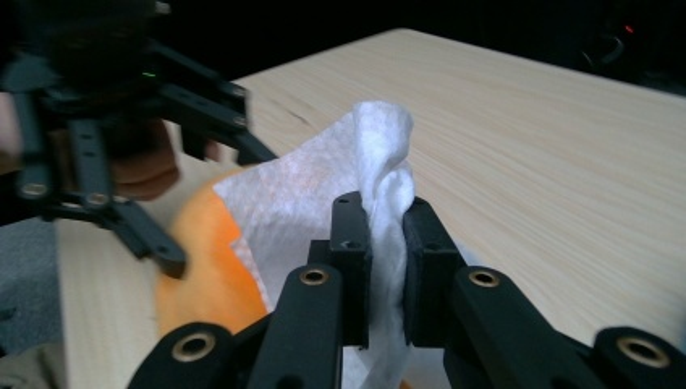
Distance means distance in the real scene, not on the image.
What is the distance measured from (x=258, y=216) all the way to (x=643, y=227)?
0.279 metres

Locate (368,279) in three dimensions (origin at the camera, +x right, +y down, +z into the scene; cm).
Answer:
(0.5, 1.8, 7.5)

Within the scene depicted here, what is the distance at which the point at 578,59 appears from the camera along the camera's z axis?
146.3 cm

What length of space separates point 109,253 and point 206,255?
0.202 m

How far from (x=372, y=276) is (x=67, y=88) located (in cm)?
17.2

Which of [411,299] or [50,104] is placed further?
[50,104]

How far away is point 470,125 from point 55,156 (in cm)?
35.2

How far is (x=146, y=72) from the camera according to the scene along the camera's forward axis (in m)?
0.186

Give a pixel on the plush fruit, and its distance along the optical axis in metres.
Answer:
(203, 271), 0.124 metres

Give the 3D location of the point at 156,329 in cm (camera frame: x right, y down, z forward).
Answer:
(-11.9, 8.6, 22.3)

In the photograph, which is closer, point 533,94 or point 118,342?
point 118,342

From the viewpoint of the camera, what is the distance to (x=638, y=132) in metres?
0.343

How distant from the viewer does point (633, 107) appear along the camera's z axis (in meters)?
0.380

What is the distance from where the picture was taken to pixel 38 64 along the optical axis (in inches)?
6.50

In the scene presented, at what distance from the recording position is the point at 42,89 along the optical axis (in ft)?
0.528

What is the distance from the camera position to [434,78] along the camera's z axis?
482 mm

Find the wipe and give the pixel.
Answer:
(356, 174)

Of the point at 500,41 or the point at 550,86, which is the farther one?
the point at 500,41

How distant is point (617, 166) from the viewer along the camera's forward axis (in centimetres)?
30.5
